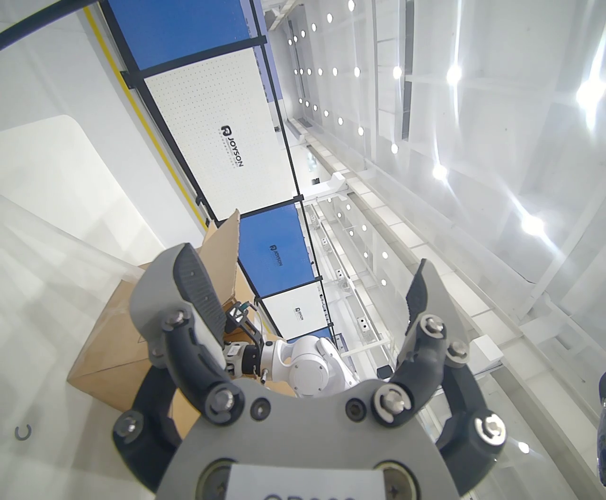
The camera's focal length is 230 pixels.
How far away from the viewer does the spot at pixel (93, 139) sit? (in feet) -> 4.0 ft
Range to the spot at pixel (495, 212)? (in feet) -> 13.7 ft
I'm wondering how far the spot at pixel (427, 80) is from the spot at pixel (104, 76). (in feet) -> 17.4 ft
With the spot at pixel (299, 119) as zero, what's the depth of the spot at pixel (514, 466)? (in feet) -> -16.1 ft
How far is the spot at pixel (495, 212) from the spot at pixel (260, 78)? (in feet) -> 15.3 ft
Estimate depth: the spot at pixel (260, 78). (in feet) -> 6.4 ft
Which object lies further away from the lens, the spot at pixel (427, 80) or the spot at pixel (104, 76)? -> the spot at pixel (427, 80)
